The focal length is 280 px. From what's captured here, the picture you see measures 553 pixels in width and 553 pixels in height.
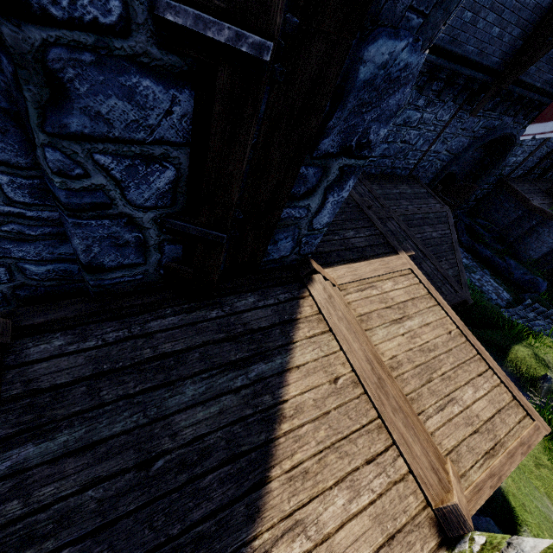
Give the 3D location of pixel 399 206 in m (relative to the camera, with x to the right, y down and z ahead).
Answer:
(4.79, -2.70, 10.75)

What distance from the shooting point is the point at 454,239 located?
10.5 meters

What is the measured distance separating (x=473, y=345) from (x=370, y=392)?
2.71 meters

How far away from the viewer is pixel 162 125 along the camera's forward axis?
1510mm

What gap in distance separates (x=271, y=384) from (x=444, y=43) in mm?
10106

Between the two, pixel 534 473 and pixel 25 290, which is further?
pixel 534 473

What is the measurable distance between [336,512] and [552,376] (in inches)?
380

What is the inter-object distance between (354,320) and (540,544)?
2340mm

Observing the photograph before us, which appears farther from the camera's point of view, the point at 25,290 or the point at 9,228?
the point at 25,290

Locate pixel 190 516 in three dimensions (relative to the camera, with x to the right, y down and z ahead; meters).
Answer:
(-0.55, 1.53, 1.76)

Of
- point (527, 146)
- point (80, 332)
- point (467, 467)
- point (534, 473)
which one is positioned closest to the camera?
point (80, 332)

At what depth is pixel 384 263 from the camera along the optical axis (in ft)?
15.8

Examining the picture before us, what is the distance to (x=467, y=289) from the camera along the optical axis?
877 cm

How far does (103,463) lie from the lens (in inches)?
70.2

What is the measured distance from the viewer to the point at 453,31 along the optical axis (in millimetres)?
7457

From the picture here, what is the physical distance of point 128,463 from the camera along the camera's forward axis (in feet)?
5.98

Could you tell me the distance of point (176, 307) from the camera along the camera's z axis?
2.59m

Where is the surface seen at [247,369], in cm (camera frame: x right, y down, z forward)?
(-26, 82, 244)

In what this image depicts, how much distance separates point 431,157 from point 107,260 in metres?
14.5

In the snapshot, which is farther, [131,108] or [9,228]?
[9,228]

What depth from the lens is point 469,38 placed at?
7.84 metres

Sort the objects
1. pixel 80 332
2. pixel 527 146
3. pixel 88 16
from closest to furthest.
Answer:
pixel 88 16, pixel 80 332, pixel 527 146

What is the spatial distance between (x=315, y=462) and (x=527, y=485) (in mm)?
4815
